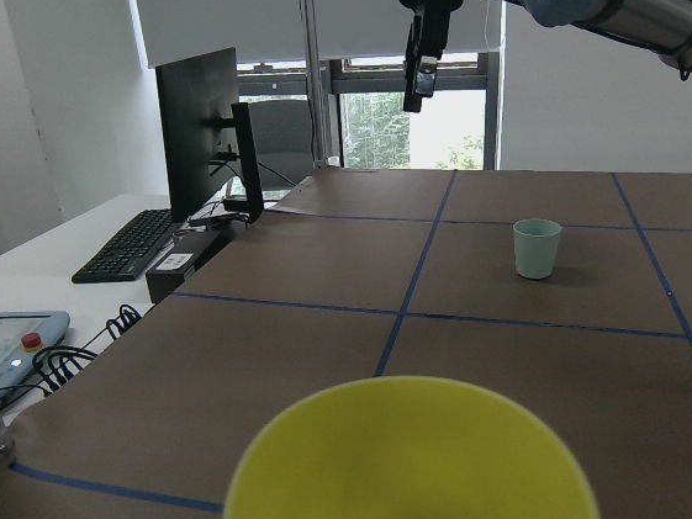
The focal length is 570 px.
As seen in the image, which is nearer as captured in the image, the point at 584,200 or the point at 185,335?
the point at 185,335

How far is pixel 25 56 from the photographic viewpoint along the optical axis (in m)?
2.167

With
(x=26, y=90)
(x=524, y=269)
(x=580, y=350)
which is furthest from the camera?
(x=26, y=90)

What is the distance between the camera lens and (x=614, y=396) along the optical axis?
0.666 meters

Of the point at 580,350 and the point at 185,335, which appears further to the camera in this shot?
the point at 185,335

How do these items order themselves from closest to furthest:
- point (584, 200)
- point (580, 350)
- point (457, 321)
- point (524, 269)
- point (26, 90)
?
point (580, 350) < point (457, 321) < point (524, 269) < point (584, 200) < point (26, 90)

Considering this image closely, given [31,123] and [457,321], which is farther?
[31,123]

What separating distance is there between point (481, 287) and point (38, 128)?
199.6cm

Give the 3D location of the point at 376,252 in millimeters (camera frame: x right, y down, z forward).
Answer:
(59, -14, 1084)

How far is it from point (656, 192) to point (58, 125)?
217.7cm

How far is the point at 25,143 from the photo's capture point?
7.423 ft

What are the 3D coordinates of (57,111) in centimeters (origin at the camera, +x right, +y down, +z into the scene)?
(-115.7, -59.4, 232.8)

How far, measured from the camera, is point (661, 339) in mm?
765

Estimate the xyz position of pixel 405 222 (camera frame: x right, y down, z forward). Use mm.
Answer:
(126, -79, 1214)

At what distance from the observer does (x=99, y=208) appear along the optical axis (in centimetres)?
173.8

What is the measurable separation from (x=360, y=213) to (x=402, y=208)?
98 millimetres

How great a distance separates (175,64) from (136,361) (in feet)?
2.043

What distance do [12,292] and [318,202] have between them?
686mm

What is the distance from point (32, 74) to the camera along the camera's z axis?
220.1 centimetres

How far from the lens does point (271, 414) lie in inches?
26.54

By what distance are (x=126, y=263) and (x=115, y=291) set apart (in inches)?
4.68

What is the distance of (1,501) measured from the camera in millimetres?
577

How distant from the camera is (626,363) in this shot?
72.2 centimetres
